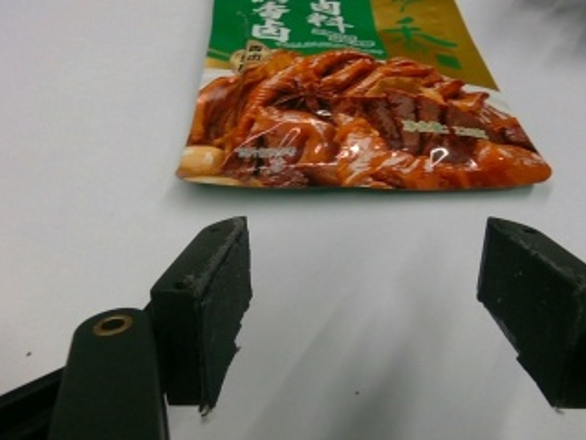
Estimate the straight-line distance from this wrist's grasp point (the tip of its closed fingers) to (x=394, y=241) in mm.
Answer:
54

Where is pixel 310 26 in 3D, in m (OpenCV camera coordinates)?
(0.011, -0.118, 0.241)

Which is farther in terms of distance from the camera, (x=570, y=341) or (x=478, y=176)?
(x=478, y=176)

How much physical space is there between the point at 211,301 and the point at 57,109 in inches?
7.84

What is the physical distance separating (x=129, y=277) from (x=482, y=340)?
0.133 metres

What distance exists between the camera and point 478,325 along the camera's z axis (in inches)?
5.42

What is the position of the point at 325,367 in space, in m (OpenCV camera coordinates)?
(0.011, 0.050, 0.133)

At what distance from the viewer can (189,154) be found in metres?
0.183

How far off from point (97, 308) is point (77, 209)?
0.168ft

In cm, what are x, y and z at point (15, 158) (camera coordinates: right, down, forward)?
(-13.1, -2.9, 20.1)

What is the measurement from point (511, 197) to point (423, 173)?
0.138 feet

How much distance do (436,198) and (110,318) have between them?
0.142 metres

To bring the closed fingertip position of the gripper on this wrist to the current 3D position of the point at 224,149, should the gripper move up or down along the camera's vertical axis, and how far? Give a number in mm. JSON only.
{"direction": "up", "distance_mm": 39}

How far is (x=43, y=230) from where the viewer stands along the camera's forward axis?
0.573ft

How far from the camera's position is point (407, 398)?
0.125 m

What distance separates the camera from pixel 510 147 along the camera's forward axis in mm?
181

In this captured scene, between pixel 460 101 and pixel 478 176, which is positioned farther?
pixel 460 101

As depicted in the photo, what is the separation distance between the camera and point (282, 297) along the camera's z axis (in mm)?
149

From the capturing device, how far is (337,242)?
0.532 feet

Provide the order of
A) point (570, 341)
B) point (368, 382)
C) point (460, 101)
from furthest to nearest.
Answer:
point (460, 101) > point (368, 382) > point (570, 341)

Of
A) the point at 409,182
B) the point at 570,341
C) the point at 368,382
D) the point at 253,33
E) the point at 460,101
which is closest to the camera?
the point at 570,341

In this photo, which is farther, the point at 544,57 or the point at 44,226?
the point at 544,57

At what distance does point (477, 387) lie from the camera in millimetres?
126

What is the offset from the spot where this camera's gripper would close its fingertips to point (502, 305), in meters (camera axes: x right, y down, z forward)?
(0.027, 0.012, -0.026)

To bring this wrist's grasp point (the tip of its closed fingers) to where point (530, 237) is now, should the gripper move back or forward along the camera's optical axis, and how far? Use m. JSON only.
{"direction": "back", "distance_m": 0.030}

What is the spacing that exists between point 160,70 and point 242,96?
0.237ft

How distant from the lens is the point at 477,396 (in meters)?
0.124
